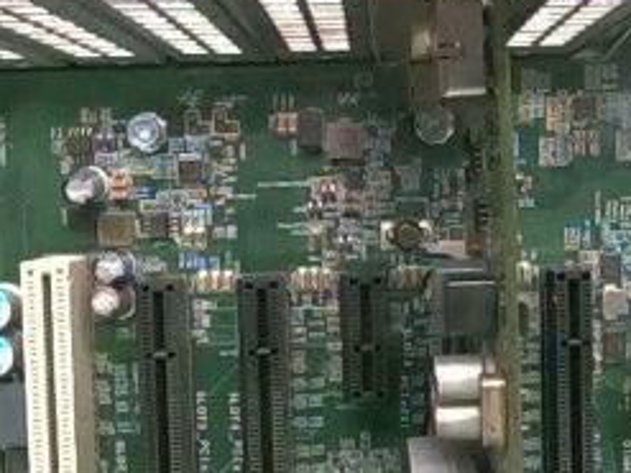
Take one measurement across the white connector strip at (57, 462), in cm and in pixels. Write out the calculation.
Real span ≈ 1.2 cm
Edges: (30, 464), (94, 461)
Apparent span = √((94 - 30)² + (464 - 461)²) = 64 px
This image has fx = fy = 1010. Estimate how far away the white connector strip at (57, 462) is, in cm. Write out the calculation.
Distance = focal length · real span / apparent span = 1010 · 1.2 / 64 = 18.9 cm
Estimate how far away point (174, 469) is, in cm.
20.7
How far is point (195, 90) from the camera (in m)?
0.21
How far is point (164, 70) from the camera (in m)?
0.20
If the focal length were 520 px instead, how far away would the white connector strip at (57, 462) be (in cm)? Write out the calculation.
Distance = focal length · real span / apparent span = 520 · 1.2 / 64 = 9.8 cm
